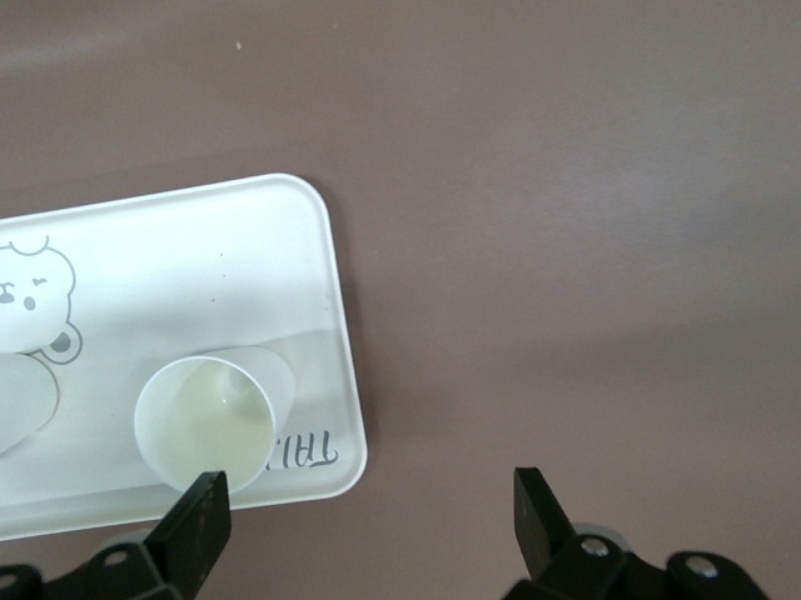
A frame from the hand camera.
Query: To centre the cup near [213, 411] in view, should the wrist camera pan left or right?
Result: left
Query: Which way, right or left, is the correct direction to pan the camera to centre the tray near [159, 278]?
Result: left
